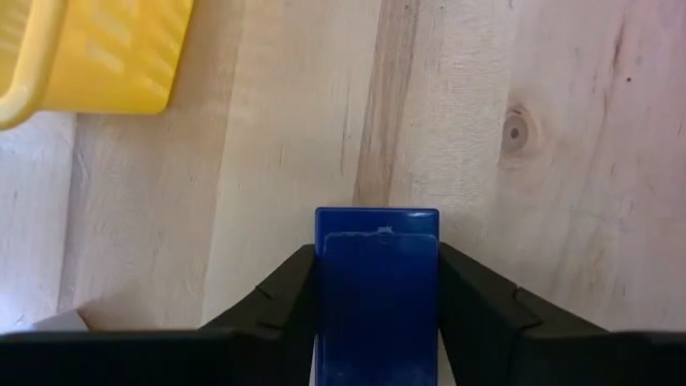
(1) Which one is more in the foreground, the spot at (x=43, y=312) or the navy block located at (x=376, y=290)?
A: the navy block located at (x=376, y=290)
B: the spot at (x=43, y=312)
Solution: A: the navy block located at (x=376, y=290)
(2) Not the pixel distance, the real one: how far is the navy block located at (x=376, y=290) from the spot at (x=407, y=121)?
A: 0.07 m
B: 0.05 m
C: 0.11 m
D: 0.03 m
Solution: B: 0.05 m
(3) What's the depth of the spot at (x=420, y=246) in this frame?
A: 0.01 m
B: 0.04 m
C: 0.02 m
D: 0.08 m
Solution: D: 0.08 m
(4) What is the distance between the camera and the spot at (x=407, y=121)?
A: 0.10 m
B: 0.06 m
Solution: A: 0.10 m
(5) I'd like the distance from the camera to the spot at (x=178, y=228).
A: 0.19 m
B: 0.10 m
C: 0.03 m
D: 0.06 m
Solution: B: 0.10 m
(6) distance from camera to the spot at (x=658, y=136)?
A: 0.40 m
B: 0.20 m
C: 0.10 m
D: 0.83 m
Solution: C: 0.10 m
(7) Find the distance between the spot at (x=520, y=61) and the camera.
A: 0.21 m
B: 0.10 m
Solution: B: 0.10 m
(8) Measure the spot at (x=127, y=213) to the spot at (x=43, y=312), straight line.
A: 0.07 m
B: 0.03 m
C: 0.04 m
D: 0.10 m
Solution: C: 0.04 m
